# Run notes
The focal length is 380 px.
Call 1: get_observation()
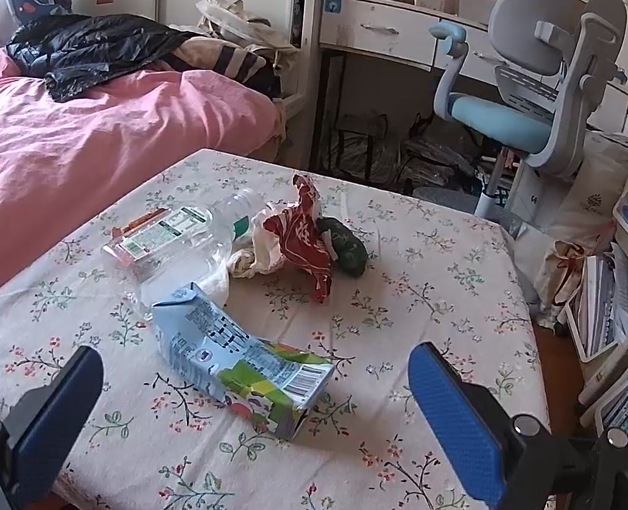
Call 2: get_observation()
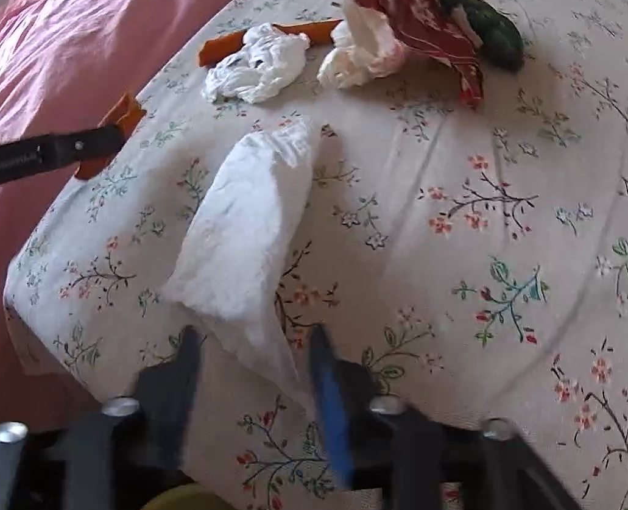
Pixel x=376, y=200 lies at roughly 18 cm from the camera.
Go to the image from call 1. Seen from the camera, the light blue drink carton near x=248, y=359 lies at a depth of 22 cm.
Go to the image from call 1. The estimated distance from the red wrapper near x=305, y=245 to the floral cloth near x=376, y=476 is 21 cm.
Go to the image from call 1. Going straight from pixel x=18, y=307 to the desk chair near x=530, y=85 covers 99 cm.
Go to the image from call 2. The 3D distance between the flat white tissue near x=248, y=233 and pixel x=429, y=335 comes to 9 cm.
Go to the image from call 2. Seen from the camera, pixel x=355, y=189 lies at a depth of 18 cm.
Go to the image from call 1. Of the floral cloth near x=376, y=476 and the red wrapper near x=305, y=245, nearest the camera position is the floral cloth.
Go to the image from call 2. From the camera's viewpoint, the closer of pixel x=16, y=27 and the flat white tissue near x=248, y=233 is the flat white tissue near x=248, y=233.
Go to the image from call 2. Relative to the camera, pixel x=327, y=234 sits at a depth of 17 cm.
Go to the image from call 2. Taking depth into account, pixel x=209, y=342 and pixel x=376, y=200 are 10 cm apart.
